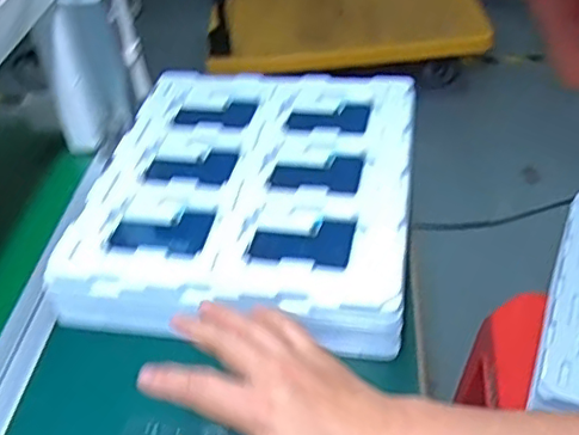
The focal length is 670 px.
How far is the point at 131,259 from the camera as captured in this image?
20.87 inches

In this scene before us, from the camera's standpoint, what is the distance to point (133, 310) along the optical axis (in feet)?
1.719

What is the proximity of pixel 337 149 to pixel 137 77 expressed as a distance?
26.2 centimetres

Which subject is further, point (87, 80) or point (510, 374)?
point (510, 374)

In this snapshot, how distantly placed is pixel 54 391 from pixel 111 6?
391 millimetres

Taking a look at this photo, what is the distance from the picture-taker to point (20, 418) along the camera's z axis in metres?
0.499

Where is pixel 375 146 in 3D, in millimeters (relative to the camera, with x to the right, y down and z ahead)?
(80, -67, 630)

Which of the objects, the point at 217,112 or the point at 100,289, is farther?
the point at 217,112

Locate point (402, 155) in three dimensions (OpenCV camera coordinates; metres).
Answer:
(0.102, -0.056, 0.610)

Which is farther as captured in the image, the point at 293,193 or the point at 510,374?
the point at 510,374

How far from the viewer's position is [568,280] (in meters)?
0.740

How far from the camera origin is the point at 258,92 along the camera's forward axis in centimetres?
71.8

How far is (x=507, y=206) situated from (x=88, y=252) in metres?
1.760

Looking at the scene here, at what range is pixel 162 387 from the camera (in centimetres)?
39.6

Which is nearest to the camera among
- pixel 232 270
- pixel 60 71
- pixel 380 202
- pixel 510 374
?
pixel 232 270

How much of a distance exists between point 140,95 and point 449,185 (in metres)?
1.524

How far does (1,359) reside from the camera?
0.514 metres

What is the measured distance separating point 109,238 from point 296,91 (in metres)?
0.270

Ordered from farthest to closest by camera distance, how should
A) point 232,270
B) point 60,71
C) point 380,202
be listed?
1. point 60,71
2. point 380,202
3. point 232,270

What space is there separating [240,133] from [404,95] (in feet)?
0.575

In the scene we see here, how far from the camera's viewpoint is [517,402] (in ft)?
2.660

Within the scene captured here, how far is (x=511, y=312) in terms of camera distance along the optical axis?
0.851m

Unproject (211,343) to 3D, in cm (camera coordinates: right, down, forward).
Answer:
(-4.8, 7.8, 41.2)
